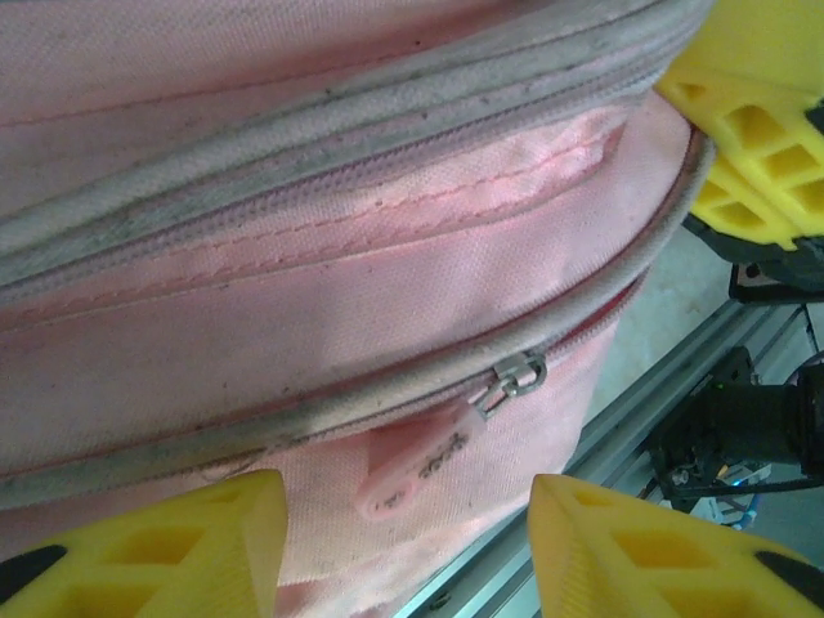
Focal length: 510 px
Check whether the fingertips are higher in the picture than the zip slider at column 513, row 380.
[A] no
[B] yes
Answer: A
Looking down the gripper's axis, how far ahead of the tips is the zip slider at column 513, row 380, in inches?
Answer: 0.5 in
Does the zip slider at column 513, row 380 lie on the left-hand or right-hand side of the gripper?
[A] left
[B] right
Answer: B
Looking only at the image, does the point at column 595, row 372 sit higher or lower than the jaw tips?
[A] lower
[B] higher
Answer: B
